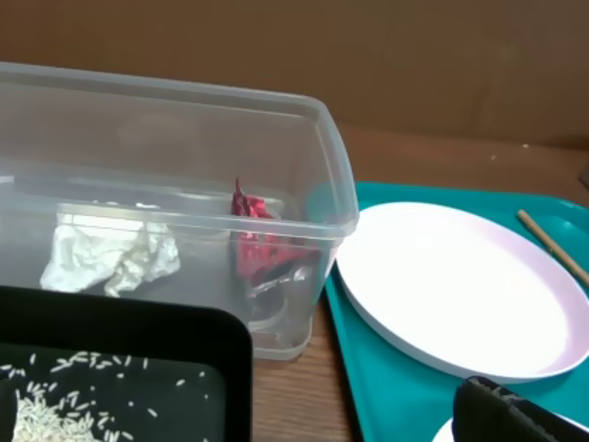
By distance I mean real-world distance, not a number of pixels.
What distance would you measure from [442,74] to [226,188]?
0.341 meters

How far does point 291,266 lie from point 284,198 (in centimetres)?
17.3

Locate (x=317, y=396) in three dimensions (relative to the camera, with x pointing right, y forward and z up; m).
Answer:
(0.013, 0.278, -0.106)

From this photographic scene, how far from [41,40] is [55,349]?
0.455 metres

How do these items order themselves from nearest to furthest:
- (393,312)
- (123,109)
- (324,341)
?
(324,341), (393,312), (123,109)

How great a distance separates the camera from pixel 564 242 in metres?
0.465

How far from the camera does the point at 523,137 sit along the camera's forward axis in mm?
662

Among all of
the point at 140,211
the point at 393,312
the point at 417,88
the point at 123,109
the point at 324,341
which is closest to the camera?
the point at 140,211

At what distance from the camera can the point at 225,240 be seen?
235 mm

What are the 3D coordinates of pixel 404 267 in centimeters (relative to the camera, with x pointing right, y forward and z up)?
(8.7, 38.2, -3.8)

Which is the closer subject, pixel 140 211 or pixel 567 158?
pixel 140 211

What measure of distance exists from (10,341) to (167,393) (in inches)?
4.00

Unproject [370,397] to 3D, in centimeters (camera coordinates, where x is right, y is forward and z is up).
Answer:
(4.5, 28.3, -10.7)

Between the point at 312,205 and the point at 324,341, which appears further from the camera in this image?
the point at 312,205

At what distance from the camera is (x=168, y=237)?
23.6cm

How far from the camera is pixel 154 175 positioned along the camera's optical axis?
0.406 metres

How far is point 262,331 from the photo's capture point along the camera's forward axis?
0.913 feet

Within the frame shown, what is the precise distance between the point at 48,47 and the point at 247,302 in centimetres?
48.5

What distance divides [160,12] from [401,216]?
1.212ft

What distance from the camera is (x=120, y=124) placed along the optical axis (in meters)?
0.375

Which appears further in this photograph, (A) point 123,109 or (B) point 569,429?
(A) point 123,109

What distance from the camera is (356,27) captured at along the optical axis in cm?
55.6

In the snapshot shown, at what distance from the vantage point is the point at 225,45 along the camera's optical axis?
559mm
